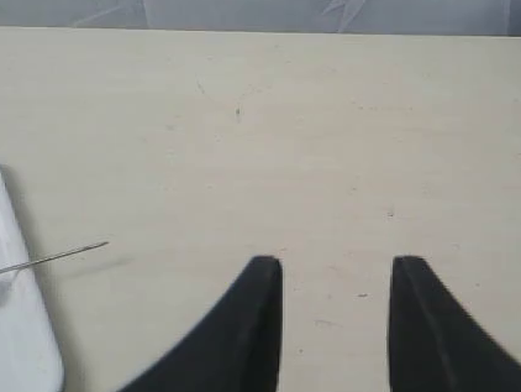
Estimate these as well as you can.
> Give the along-axis distance from the fingertip plane to the tray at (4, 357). (Unit: meters) Leave out the unit.
0.158
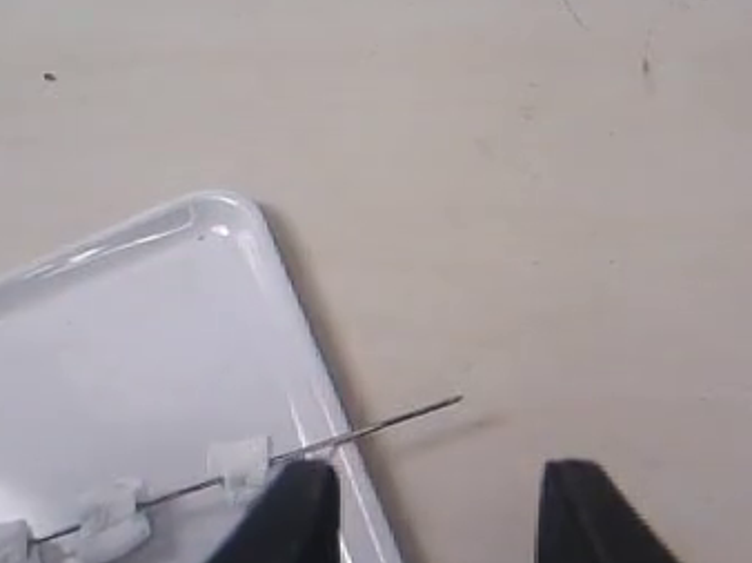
> Give the along-axis distance from the fingertip plane to the tray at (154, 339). (Unit: meters) Leave out the unit.
0.321
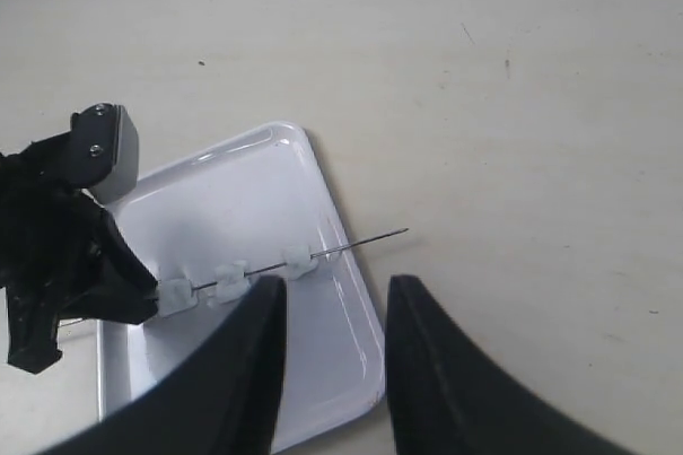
> Give the along-axis distance from the fingertip plane to the tray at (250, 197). (Unit: meters) Leave out the unit.
0.331
